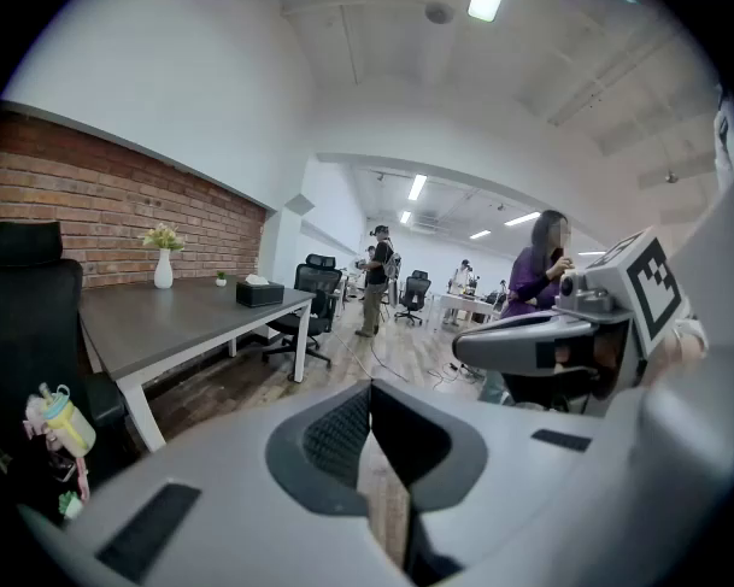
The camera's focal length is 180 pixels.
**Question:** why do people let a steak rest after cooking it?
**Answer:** so it keeps its juices

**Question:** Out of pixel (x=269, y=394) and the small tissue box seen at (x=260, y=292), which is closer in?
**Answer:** That's the small tissue box seen at (x=260, y=292).

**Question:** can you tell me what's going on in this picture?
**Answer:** it's a wide fisheye view from a gripper in a bright office-like room, with a dark-topped table, some black chairs and several people standing around with equipment.

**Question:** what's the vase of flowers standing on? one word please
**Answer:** table

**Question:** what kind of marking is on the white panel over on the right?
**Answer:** a black and white square marker

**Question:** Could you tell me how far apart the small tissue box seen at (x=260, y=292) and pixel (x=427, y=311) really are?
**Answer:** roughly 14.7 ft

